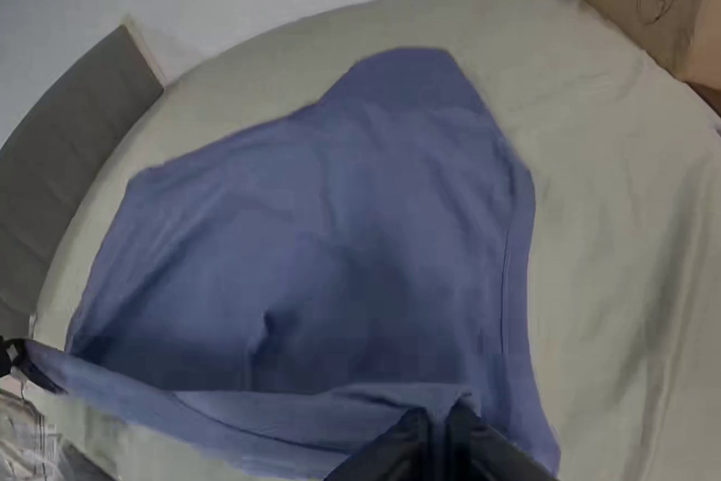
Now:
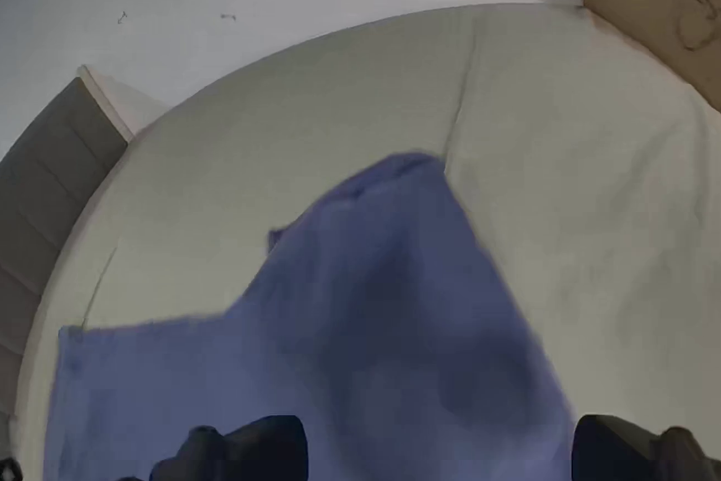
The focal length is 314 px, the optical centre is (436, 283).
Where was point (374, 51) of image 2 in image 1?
[399, 17]
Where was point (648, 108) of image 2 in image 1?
[596, 57]
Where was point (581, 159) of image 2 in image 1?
[534, 78]
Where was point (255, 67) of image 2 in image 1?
[294, 25]
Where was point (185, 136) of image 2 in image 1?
[236, 71]
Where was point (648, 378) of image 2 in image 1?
[563, 170]
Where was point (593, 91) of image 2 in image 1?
[556, 46]
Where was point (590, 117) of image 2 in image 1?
[548, 59]
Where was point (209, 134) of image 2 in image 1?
[263, 67]
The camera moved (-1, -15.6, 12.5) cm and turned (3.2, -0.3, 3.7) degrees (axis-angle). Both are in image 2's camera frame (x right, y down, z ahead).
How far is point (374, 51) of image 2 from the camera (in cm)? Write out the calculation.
Match in image 1: (399, 17)
Lens distortion: too large to triangulate
Estimated depth ≈ 43.9 cm
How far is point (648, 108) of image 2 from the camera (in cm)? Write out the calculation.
Match in image 1: (596, 57)
Lens distortion: too large to triangulate
Estimated depth ≈ 27.5 cm
